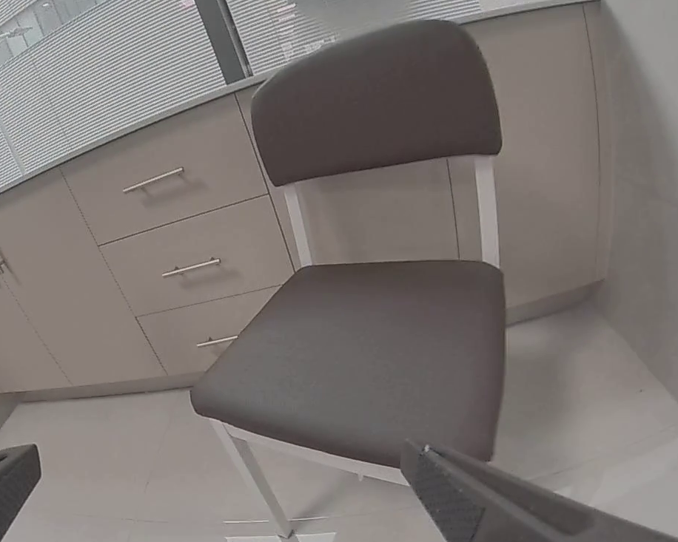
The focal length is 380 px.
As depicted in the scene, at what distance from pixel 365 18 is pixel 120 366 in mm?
1318

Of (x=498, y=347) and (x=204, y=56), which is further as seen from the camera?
(x=204, y=56)

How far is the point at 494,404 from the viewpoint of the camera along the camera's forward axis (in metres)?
0.39

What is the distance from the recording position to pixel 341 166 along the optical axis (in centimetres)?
62.8

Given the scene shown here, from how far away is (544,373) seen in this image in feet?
3.06

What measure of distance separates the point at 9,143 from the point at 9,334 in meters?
0.80

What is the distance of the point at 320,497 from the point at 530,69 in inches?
38.34

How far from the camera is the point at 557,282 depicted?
97.3 centimetres

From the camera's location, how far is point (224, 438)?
53.0 cm

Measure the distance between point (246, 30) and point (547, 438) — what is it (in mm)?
1331

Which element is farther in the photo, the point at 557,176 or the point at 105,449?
the point at 105,449

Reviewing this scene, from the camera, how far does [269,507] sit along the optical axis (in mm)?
622

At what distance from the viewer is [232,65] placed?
1.03 m

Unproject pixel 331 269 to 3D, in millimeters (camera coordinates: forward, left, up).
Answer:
(703, 13, 3)

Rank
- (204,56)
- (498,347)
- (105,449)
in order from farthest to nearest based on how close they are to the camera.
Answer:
1. (204,56)
2. (105,449)
3. (498,347)

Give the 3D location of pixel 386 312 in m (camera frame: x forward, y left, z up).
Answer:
(0.553, -0.067, -0.058)

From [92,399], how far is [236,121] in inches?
42.96

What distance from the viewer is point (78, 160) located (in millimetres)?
694

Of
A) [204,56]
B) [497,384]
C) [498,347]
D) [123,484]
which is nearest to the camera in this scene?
[497,384]

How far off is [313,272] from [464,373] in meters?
0.36

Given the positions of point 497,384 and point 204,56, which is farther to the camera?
point 204,56

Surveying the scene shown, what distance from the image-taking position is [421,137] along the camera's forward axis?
565 millimetres

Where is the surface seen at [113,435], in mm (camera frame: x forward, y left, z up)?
(976, 658, -522)
